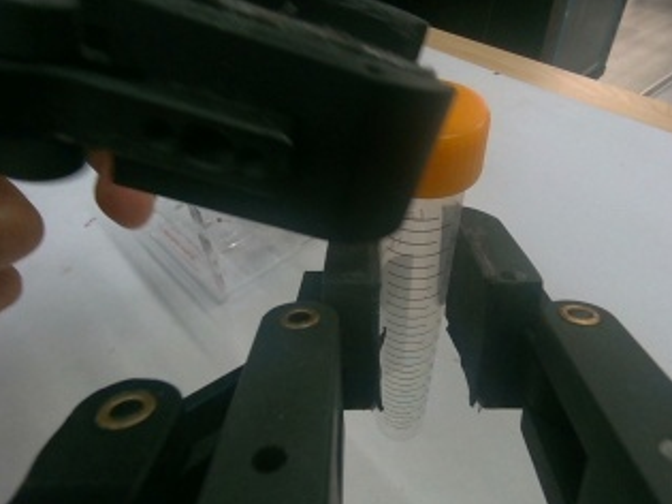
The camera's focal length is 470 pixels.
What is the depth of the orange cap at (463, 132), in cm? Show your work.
Real span: about 1.6 cm
Edge pixels: (444, 194), (476, 94)
Span in pixels = sqrt((476 - 444)^2 + (194 - 94)^2) = 105 px
Depth = focal length * real span / span in pixels = 470 * 1.6 / 105 = 7.2 cm
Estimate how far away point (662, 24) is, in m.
2.627
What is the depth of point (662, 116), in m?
0.422
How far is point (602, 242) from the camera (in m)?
0.272
